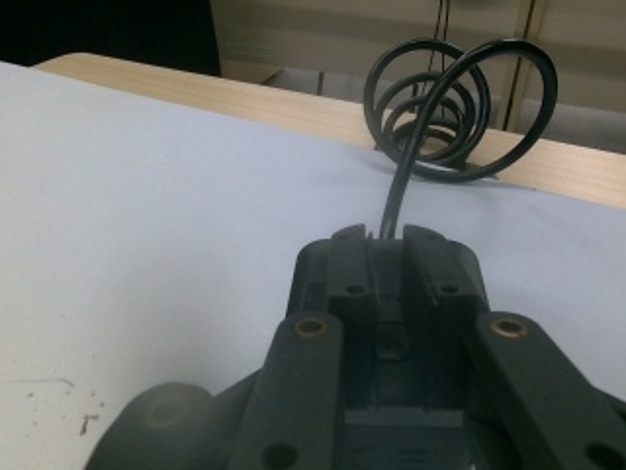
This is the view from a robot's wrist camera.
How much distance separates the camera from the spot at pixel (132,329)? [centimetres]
19.7 centimetres
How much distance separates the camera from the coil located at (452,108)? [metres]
0.301 metres
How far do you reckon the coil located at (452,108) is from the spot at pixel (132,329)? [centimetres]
24.9 centimetres
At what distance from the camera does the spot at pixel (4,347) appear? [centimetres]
19.8 centimetres
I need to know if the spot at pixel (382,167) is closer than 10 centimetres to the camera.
no
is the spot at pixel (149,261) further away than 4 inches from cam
yes
